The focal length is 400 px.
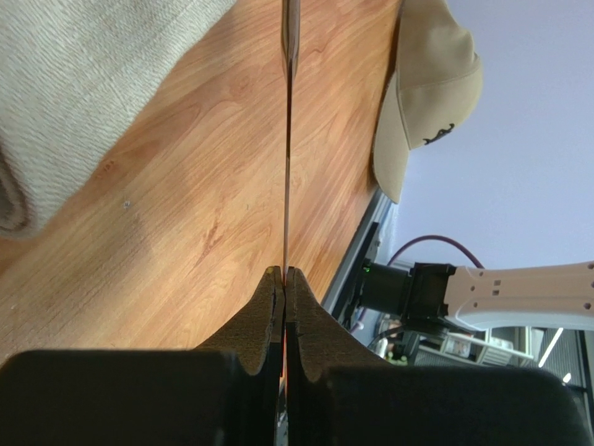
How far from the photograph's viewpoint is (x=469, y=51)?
1.512 ft

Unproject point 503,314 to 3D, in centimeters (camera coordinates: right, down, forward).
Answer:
(20.4, 9.0, 39.8)

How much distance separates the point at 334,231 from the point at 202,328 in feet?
0.75

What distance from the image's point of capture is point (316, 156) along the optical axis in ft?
1.02

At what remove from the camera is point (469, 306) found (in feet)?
1.42

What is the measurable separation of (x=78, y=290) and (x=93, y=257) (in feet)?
0.04

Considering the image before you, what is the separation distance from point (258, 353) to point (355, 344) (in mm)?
21

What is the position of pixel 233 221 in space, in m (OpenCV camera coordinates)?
(-0.033, -0.001, 0.210)

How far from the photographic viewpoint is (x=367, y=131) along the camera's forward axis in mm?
451

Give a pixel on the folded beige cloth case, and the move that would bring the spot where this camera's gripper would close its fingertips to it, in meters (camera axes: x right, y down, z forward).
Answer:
[24, 102], offset (-0.047, -0.043, -0.075)

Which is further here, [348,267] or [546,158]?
[546,158]

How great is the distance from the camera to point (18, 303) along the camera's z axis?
0.350 ft

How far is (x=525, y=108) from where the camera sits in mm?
609

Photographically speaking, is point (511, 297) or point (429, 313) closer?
point (511, 297)

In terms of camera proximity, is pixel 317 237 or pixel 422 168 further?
pixel 422 168

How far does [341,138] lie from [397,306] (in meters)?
0.25

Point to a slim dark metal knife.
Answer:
[287, 186]

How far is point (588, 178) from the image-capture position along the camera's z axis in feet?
2.09

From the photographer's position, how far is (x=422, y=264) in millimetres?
519
